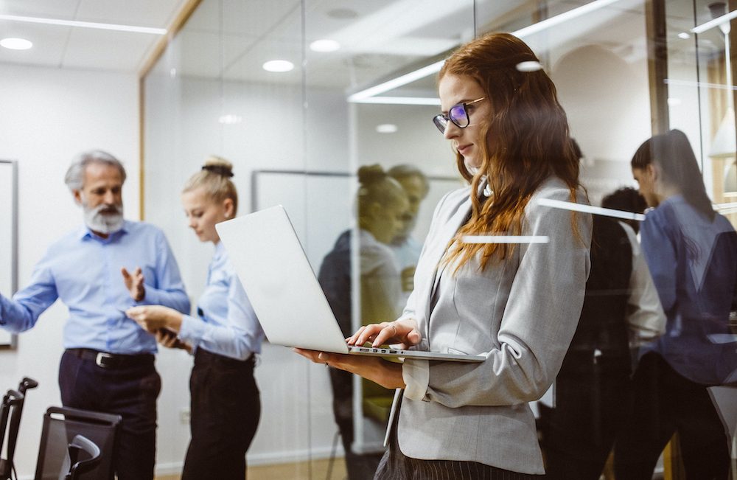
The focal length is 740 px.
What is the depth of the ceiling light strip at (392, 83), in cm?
225.5
